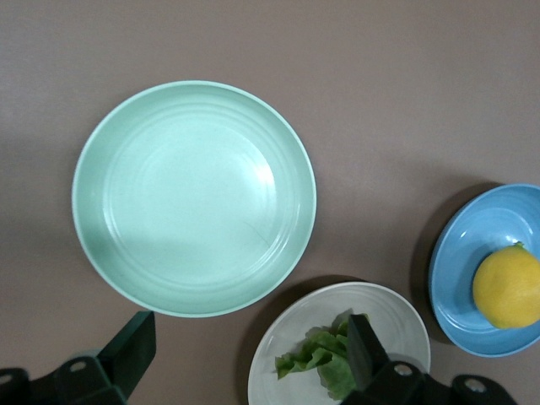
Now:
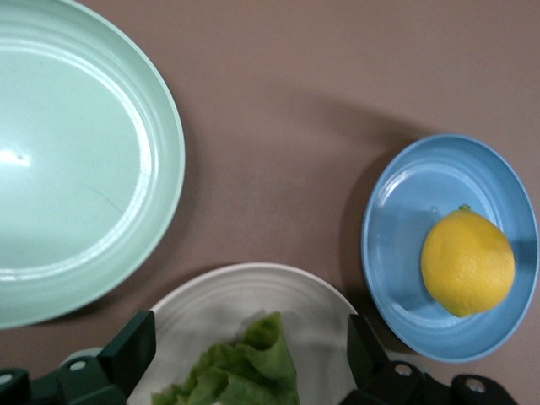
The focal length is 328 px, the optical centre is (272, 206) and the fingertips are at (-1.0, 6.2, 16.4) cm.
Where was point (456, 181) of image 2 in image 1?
[514, 219]
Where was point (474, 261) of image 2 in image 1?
[519, 294]
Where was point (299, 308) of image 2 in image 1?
[377, 309]
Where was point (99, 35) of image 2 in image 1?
[258, 111]
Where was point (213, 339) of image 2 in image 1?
[316, 326]
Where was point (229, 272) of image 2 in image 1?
[336, 287]
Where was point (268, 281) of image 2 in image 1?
[359, 291]
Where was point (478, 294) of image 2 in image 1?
[517, 317]
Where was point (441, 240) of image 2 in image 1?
[494, 272]
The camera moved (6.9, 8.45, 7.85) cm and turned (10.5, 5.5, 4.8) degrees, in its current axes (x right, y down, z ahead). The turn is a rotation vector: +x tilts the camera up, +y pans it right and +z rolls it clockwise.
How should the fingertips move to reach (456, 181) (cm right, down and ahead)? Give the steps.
In image 1: (514, 219)
Lens distortion: small
With the camera's turn undone = (514, 219) rotated by (-10.5, -5.5, -4.8) degrees = (475, 259)
Disparity in y = 259 - 181 = 78 px
Pixels from centre = 259 - 206 = 53 px
Depth = (focal length · move down - pixels from centre · move ahead) / disparity = (328 · 8.45 - 53 · 7.85) / 78 = (2771.6 - 416.05) / 78 = 2355.55 / 78 = 30.2 cm
Right of the camera = (x - centre x) · depth / focal length = (456 - 272) · 30.2 / 328 = 16.9 cm
Down from the camera = (y - centre y) · depth / focal length = (181 - 206) · 30.2 / 328 = -2.3 cm
From the fingertips = (right, down, depth) - fingertips = (16.9, -2.3, 30.2) - (-1.0, 6.2, 16.4) = (17.9, -8.5, 13.8) cm
Between the fingers? no
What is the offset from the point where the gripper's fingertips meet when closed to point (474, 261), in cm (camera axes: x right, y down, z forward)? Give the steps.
In image 1: (519, 294)
Lens distortion: small
With the camera's turn undone = (519, 294) rotated by (-10.5, -5.5, -4.8) degrees = (494, 334)
Disparity in y = 334 - 261 = 73 px
Pixels from centre = 334 - 206 = 128 px
Depth = (focal length · move down - pixels from centre · move ahead) / disparity = (328 · 8.45 - 128 · 7.85) / 73 = (2771.6 - 1004.8) / 73 = 1766.8 / 73 = 24.2 cm
Right of the camera ≈ 15.1 cm
Down from the camera ≈ 4.2 cm
From the fingertips = (right, down, depth) - fingertips = (15.1, 4.2, 24.2) - (-1.0, 6.2, 16.4) = (16.1, -2.0, 7.8) cm
Between the fingers? no
